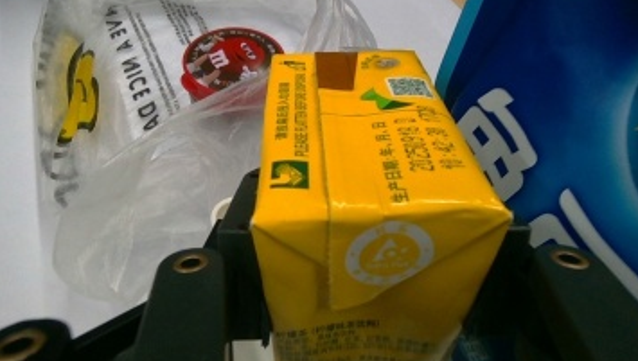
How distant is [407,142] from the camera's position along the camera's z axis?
76 millimetres

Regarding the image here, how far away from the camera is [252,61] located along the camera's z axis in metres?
0.241

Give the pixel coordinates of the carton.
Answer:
[372, 202]

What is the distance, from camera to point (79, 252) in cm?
19.8

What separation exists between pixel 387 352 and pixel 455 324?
0.017 meters

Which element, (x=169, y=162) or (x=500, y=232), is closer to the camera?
(x=500, y=232)

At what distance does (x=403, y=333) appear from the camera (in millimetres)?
84

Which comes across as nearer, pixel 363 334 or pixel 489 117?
pixel 363 334

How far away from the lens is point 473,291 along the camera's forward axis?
0.251 ft

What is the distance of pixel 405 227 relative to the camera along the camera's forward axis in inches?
2.56

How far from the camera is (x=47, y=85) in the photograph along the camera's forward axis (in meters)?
0.261

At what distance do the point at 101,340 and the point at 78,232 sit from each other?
15.5 centimetres

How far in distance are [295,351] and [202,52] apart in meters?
0.207

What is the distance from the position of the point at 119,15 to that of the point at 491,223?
0.401 metres

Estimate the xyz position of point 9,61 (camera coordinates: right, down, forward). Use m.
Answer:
(-0.259, -0.100, 0.323)

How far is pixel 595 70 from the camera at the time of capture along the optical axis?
9.6 cm

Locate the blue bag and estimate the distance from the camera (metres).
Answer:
(588, 132), 0.098 metres

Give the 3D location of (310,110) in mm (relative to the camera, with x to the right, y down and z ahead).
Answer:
(-2, -15, 86)

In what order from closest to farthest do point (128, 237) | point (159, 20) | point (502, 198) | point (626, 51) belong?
point (626, 51), point (502, 198), point (128, 237), point (159, 20)
